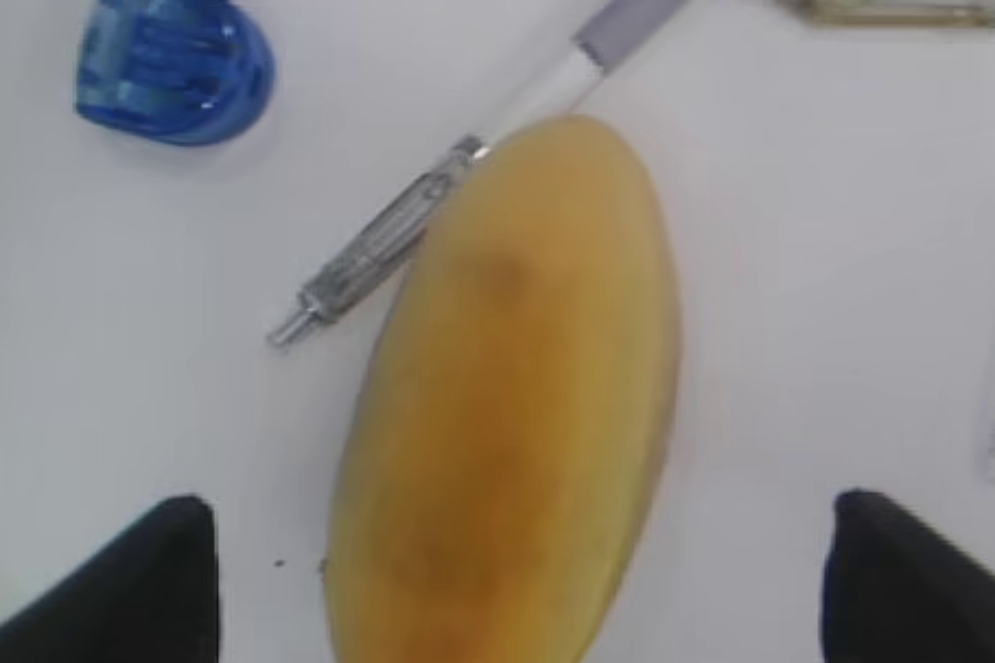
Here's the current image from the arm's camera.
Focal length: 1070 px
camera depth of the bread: 182 mm.
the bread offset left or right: Left by 3 mm.
